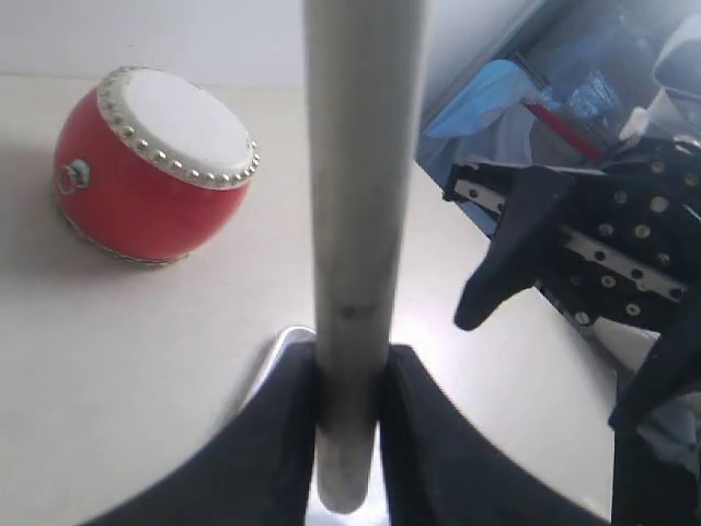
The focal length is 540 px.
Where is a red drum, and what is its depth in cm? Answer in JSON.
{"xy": [157, 163], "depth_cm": 35.3}
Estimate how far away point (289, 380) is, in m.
0.10
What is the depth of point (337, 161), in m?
0.07
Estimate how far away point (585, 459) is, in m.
0.65
